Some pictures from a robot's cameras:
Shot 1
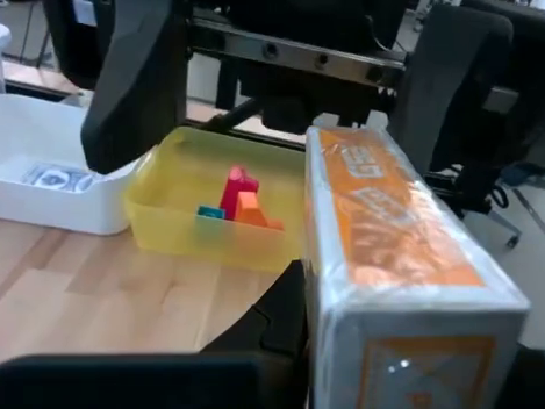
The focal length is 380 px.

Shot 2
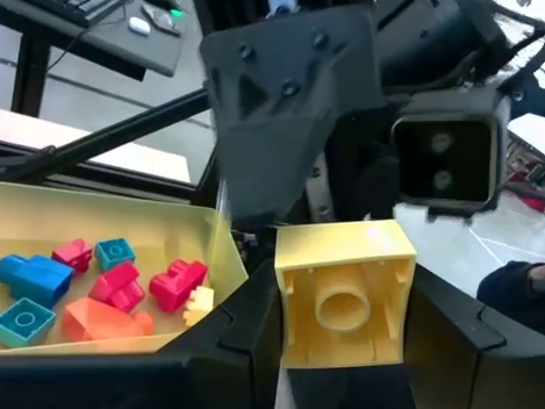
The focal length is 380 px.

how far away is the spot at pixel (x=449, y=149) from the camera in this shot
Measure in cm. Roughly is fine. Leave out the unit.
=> 16
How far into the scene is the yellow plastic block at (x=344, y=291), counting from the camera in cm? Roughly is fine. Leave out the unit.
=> 9
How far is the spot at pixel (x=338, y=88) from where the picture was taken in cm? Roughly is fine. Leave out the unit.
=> 12
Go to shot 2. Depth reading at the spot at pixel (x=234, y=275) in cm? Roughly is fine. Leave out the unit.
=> 44
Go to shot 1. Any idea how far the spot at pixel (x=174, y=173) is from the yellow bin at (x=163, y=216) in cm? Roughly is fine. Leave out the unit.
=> 16
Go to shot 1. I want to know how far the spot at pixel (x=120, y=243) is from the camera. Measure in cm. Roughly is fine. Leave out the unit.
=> 43
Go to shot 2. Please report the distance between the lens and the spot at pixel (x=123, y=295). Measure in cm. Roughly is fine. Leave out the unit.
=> 38
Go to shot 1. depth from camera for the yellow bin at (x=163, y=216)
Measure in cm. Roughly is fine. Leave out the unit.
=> 39
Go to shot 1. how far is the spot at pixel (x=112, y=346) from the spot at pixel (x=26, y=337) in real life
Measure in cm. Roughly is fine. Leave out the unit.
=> 7
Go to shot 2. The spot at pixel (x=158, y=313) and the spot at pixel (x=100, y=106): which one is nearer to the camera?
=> spot at pixel (x=158, y=313)
